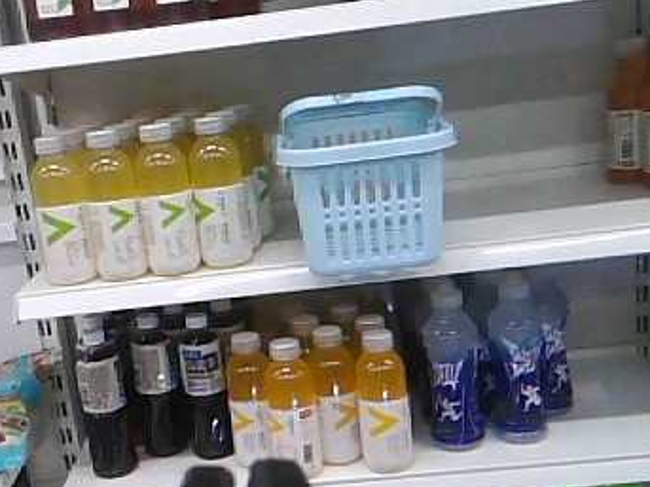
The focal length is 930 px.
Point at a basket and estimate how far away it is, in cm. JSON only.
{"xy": [362, 186], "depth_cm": 102.0}
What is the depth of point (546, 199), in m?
1.302
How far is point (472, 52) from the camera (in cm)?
139.4
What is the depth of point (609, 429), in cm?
126.8
